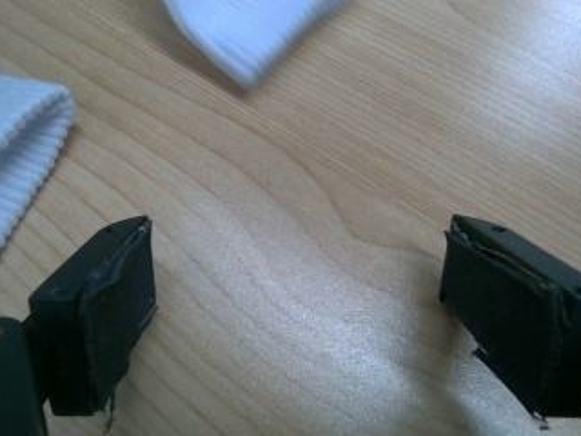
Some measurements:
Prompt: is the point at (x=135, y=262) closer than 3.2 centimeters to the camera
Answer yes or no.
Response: No.

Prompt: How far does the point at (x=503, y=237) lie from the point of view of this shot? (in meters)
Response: 0.079

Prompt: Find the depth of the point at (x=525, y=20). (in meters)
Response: 0.158

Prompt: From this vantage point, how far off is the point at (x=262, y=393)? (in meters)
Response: 0.094

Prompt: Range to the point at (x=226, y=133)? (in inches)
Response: 5.0

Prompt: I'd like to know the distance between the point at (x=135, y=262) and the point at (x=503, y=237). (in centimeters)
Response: 7.2

